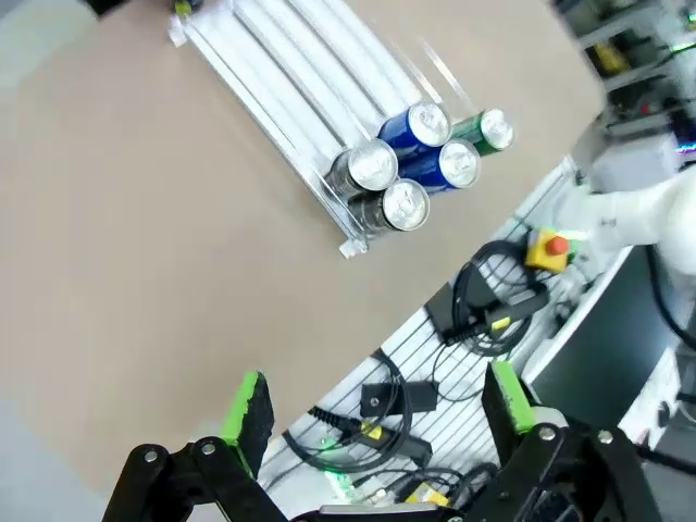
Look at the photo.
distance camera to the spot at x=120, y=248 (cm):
41.3
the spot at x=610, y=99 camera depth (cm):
177.4
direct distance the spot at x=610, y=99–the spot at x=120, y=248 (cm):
244.1
